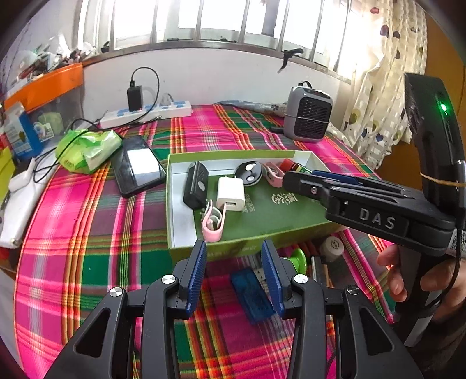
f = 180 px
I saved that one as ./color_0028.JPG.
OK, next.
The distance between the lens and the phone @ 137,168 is 23.8 centimetres.
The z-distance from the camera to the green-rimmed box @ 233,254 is 16.5 centimetres.
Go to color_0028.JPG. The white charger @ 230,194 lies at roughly 20.6 centimetres from the camera.
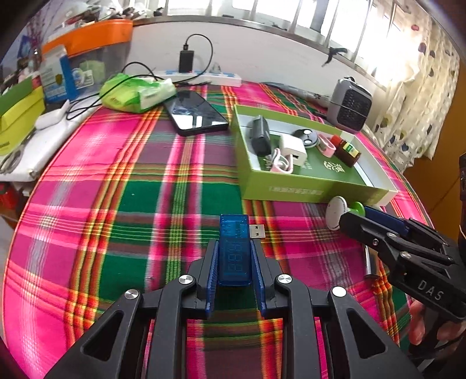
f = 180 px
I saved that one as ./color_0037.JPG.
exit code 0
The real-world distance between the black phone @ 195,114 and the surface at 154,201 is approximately 15.9 centimetres.
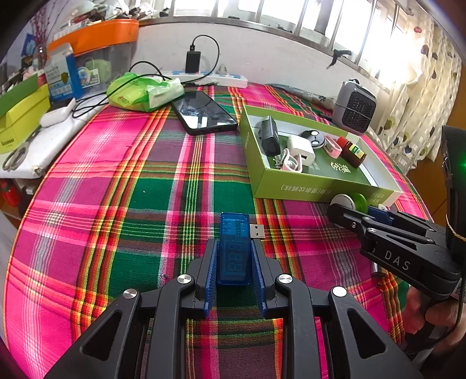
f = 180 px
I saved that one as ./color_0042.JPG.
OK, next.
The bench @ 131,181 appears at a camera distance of 15.2 centimetres.
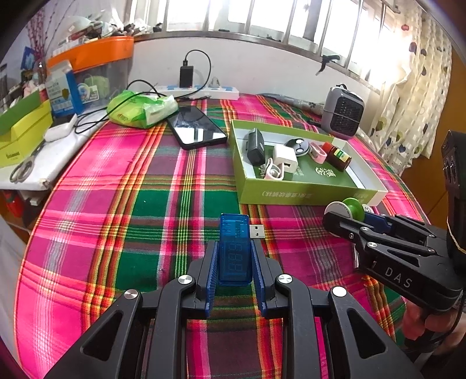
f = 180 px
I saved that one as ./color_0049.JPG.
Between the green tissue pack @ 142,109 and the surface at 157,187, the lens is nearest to the surface at 157,187.
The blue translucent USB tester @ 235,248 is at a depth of 11.3 centimetres.
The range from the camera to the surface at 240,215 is 13.2 centimetres.
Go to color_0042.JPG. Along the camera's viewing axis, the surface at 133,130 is 20.9 centimetres out.
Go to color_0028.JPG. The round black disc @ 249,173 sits 24.3 centimetres from the camera.
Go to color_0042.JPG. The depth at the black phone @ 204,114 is 24.4 centimetres.
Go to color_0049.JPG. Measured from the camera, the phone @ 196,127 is 28.0 centimetres away.
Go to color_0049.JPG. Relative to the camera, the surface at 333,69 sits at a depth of 46.6 centimetres.
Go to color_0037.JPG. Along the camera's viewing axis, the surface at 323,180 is 14.8 centimetres out.
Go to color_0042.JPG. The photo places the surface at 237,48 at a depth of 41.6 centimetres.
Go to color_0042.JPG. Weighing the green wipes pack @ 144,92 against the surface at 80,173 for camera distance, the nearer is the surface at 80,173.
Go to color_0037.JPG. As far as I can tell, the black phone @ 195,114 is 24.0 centimetres from the camera.
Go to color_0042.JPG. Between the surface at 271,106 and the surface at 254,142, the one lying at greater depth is the surface at 271,106.
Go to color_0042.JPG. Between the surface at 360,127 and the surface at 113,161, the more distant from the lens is the surface at 360,127.
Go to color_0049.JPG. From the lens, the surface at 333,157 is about 26.6 centimetres away.
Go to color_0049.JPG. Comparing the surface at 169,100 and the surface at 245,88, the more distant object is the surface at 245,88.
